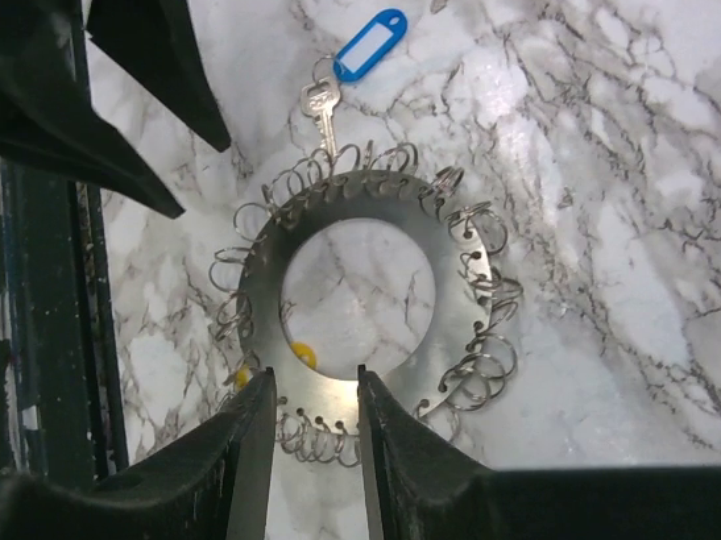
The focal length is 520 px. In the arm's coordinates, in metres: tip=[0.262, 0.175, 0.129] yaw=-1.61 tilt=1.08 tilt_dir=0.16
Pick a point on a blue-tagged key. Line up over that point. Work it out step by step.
Blue-tagged key: pixel (381, 34)
Spot straight below the gripper: (407, 391)
Offset right in the image ≈ -0.006 m
Offset up in the image ≈ 0.195 m
Image right, in the arm's axes = (cos(yaw), sin(yaw)) = (cos(-1.61), sin(-1.61)) = (-0.039, -0.999)
Image up, in the arm's axes = (-sin(yaw), cos(yaw)) = (0.999, -0.039)
Move = offset right × image right + offset up × image up = -0.006 × (-0.039, -0.999) + 0.195 × (0.999, -0.039) = (0.195, -0.002) m
Goal = tip + move = (0.262, 0.175) + (0.195, -0.002) = (0.457, 0.173) m
Length of the move = √(0.195² + (-0.002)²) = 0.195 m
Lined up before moving (within 0.02 m)? 0.195 ≥ 0.02, so no
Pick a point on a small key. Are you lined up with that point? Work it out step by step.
Small key: pixel (320, 98)
Spot straight below the gripper: (407, 391)
Offset right in the image ≈ -0.044 m
Offset up in the image ≈ 0.167 m
Image right, in the arm's axes = (cos(yaw), sin(yaw)) = (cos(-1.61), sin(-1.61)) = (-0.039, -0.999)
Image up, in the arm's axes = (-sin(yaw), cos(yaw)) = (0.999, -0.039)
Move = offset right × image right + offset up × image up = -0.044 × (-0.039, -0.999) + 0.167 × (0.999, -0.039) = (0.169, 0.037) m
Goal = tip + move = (0.262, 0.175) + (0.169, 0.037) = (0.431, 0.212) m
Length of the move = √(0.169² + 0.037²) = 0.173 m
Lined up (within 0.02 m)? 0.173 ≥ 0.02, so no
